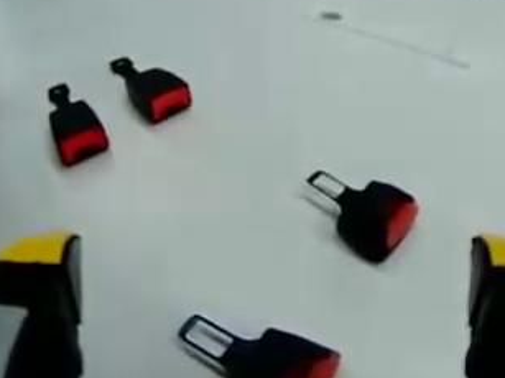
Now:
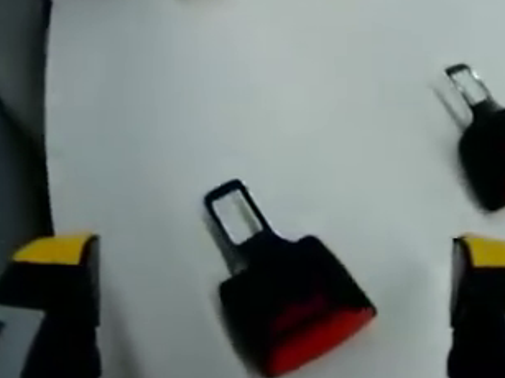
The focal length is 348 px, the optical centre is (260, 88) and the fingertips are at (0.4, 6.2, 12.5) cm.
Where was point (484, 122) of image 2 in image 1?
[350, 206]
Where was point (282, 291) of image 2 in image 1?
[273, 368]
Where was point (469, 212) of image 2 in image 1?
[365, 269]
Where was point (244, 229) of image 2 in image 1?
[218, 345]
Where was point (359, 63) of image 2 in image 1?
[238, 196]
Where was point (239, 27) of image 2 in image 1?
[132, 193]
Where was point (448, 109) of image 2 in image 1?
[318, 207]
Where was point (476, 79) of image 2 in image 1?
[332, 178]
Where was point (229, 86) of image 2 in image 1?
[147, 246]
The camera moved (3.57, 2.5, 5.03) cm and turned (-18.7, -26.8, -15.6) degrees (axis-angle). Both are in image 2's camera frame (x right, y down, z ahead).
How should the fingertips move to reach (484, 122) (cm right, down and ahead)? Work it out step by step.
Match in image 1: (350, 206)
Lens distortion: too large to triangulate
Estimated depth ≈ 15.1 cm
Right of the camera ≈ 11.5 cm
Down from the camera ≈ 1.8 cm
Offset = (right, down, depth) − fingertips = (11.5, 1.8, 15.1) − (0.4, 6.2, 12.5) = (11.1, -4.4, 2.6) cm
Between the fingers? no
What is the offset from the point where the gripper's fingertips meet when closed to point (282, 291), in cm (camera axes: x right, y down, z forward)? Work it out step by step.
Match in image 1: (273, 368)
Lens distortion: too large to triangulate
Estimated depth ≈ 11.2 cm
Right of the camera ≈ 0.8 cm
Down from the camera ≈ 7.5 cm
Offset = (right, down, depth) − fingertips = (0.8, 7.5, 11.2) − (0.4, 6.2, 12.5) = (0.4, 1.3, -1.3) cm
Between the fingers? maybe
